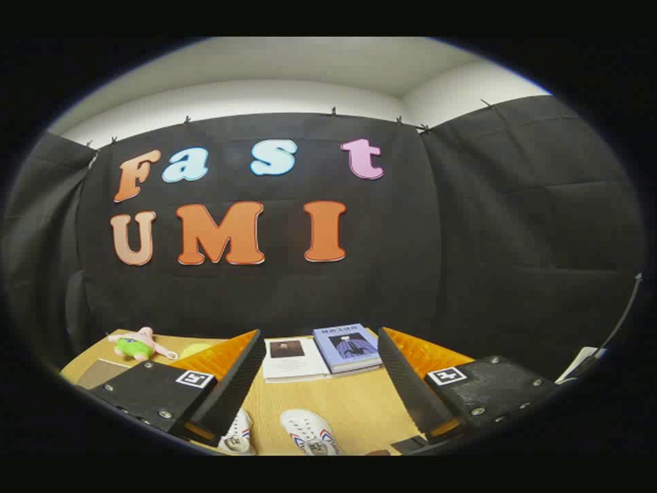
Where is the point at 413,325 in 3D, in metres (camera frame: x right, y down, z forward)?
(0.425, 0.444, 0.990)

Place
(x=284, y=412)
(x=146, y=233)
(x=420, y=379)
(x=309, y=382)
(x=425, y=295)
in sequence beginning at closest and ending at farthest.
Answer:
1. (x=420, y=379)
2. (x=284, y=412)
3. (x=309, y=382)
4. (x=146, y=233)
5. (x=425, y=295)

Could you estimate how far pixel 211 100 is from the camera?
100.4 cm

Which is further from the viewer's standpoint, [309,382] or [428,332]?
[428,332]

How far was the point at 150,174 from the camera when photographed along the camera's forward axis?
0.755m

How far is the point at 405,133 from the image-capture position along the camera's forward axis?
1045 mm

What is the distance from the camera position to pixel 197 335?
0.776 m

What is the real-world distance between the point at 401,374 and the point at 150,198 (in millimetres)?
1115

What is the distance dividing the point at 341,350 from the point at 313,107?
1474 millimetres

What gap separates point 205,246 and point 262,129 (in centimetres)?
65.7

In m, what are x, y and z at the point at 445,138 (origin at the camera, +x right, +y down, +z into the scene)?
(0.631, -0.669, 0.952)

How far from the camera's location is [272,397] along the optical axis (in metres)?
0.412

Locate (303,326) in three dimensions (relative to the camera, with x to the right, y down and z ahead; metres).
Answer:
(-0.103, 0.385, 0.878)

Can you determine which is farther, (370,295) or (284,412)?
(370,295)

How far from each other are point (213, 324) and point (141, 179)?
2.812 ft

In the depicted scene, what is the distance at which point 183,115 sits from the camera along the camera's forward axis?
95.8 cm

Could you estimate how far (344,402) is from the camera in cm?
40.2

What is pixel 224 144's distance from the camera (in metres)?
0.839

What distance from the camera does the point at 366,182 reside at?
968mm

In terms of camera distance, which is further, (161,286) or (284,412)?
(161,286)

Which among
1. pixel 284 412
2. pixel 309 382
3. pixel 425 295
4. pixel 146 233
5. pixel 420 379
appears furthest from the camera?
pixel 425 295

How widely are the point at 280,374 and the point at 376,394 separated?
26.0 cm

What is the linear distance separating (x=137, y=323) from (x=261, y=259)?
2.441 feet
